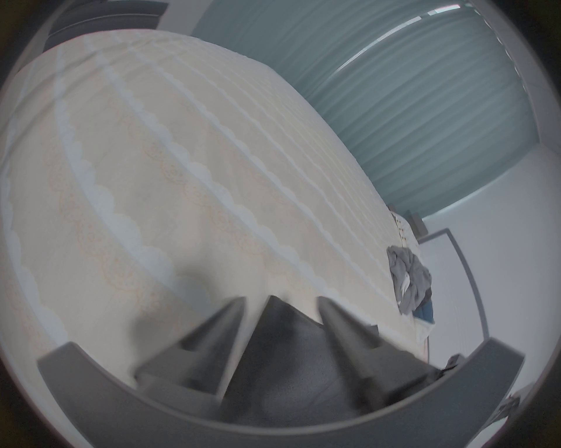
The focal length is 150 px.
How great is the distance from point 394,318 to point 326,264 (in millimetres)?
315

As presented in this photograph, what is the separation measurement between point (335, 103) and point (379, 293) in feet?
4.509

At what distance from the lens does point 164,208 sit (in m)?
0.088

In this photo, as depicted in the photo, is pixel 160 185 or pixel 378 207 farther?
pixel 378 207

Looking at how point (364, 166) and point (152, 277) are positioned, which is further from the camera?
point (364, 166)

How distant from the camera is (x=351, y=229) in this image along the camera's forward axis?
0.950ft

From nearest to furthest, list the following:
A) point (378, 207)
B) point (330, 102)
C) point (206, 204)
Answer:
point (206, 204), point (378, 207), point (330, 102)

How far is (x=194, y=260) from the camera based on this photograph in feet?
0.297

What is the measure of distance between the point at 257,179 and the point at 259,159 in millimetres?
36

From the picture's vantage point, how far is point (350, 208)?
33.9cm

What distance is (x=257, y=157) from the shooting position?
180 mm

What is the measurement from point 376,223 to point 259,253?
52.1 cm

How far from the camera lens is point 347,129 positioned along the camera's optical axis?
109.7cm

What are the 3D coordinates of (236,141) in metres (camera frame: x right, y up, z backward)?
(-0.053, 0.102, -0.167)

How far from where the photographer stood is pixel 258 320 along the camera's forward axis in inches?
3.93

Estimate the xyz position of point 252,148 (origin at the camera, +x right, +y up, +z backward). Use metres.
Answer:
(-0.036, 0.097, -0.180)

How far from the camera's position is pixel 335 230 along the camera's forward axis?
236 mm

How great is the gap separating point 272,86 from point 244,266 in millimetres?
620

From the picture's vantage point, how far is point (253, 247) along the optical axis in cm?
12.5

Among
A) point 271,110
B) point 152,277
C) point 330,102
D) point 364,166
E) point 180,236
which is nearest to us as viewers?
point 152,277

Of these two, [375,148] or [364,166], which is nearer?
[375,148]

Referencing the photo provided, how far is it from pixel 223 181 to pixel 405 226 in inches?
52.79

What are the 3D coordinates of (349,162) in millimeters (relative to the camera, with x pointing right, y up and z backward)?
(319, 289, -636)
